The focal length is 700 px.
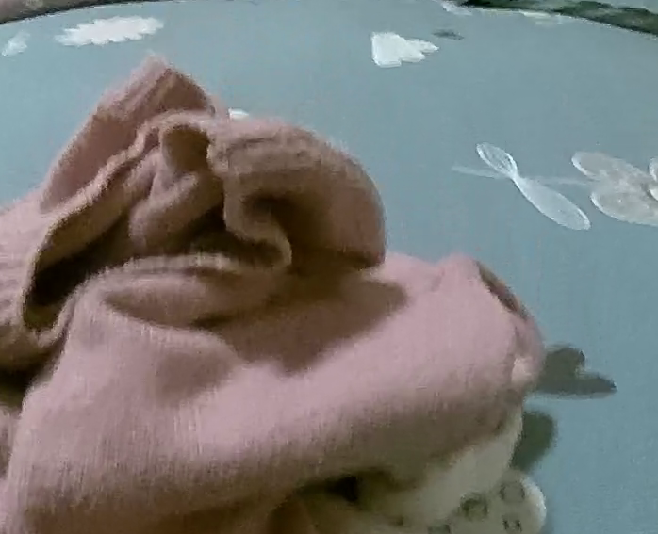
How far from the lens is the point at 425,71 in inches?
27.14

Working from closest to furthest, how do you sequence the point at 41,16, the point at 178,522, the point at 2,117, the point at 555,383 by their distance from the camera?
the point at 178,522 < the point at 555,383 < the point at 2,117 < the point at 41,16

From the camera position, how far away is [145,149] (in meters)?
0.200

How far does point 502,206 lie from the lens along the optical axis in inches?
17.64

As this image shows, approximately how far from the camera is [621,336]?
1.102 ft

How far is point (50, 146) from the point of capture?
0.558m

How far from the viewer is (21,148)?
0.562 metres

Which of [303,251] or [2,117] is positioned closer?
[303,251]

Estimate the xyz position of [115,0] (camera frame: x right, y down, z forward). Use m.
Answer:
(-0.354, -0.465, 1.100)

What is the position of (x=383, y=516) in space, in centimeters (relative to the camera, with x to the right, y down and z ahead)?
(1.7, 7.7, 20.8)

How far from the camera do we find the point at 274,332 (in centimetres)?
19.8

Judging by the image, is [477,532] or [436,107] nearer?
[477,532]

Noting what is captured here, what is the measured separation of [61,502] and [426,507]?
0.120 meters

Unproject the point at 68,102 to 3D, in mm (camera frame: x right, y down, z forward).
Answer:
(-251, -171, 648)

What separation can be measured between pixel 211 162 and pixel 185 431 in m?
0.065

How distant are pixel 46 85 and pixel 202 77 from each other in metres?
0.178

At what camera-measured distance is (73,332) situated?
0.511ft

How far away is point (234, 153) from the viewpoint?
0.172 m

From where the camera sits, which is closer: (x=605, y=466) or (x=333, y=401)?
(x=333, y=401)

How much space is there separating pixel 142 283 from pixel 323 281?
6.5 centimetres

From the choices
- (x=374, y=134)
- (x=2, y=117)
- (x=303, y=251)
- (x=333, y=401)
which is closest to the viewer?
(x=333, y=401)

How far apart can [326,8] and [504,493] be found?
0.841m
